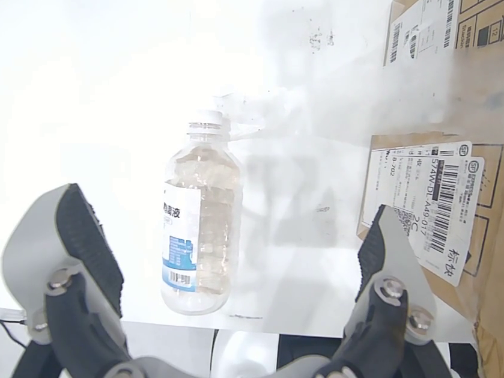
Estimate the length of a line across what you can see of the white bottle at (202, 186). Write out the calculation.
Real size ≈ 18.2 cm
Opposite edges: (199, 313), (204, 110)
Size in the image = √((204 − 199)² + (313 − 110)²) = 203 px
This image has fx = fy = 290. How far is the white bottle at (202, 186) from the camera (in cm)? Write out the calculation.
Distance from the camera = focal length × real size / size in the image = 290 × 18.2 / 203 = 26.0 cm
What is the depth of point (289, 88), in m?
0.282
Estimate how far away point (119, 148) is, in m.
0.295
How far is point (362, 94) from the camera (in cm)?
28.2
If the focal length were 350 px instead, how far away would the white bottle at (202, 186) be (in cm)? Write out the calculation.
Distance from the camera = focal length × real size / size in the image = 350 × 18.2 / 203 = 31.4 cm
